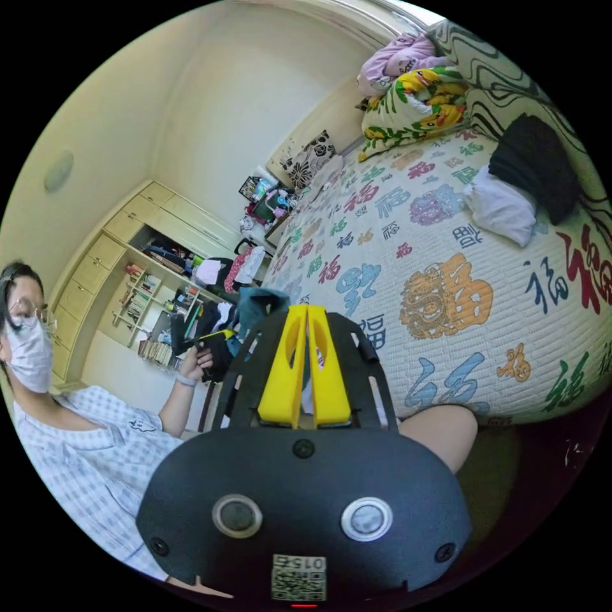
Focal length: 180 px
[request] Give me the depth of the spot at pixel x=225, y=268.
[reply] Depth: 200.0 cm.
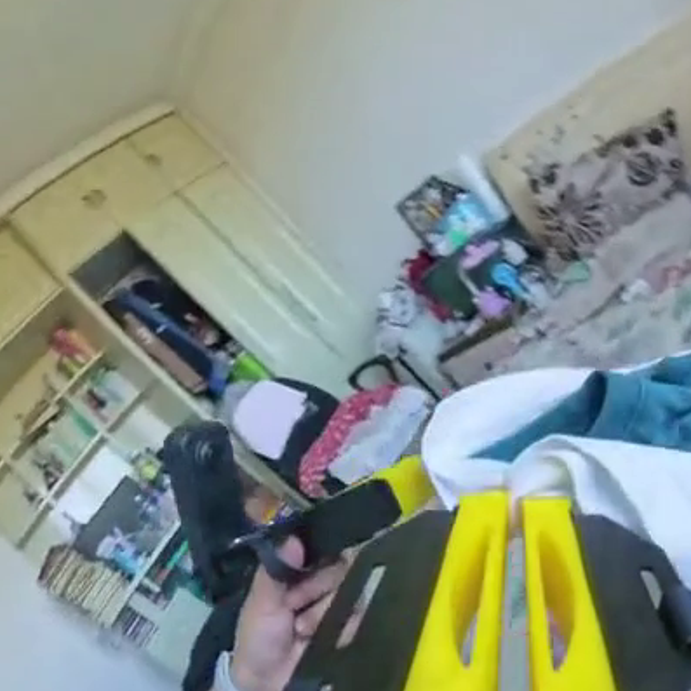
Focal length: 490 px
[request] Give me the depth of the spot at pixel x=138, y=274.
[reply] Depth: 303.5 cm.
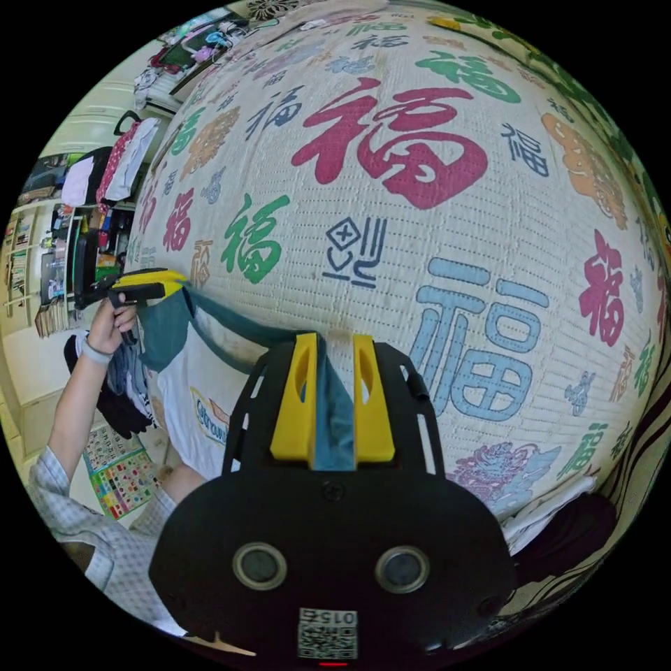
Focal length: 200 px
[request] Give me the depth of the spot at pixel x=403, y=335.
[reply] Depth: 16.1 cm.
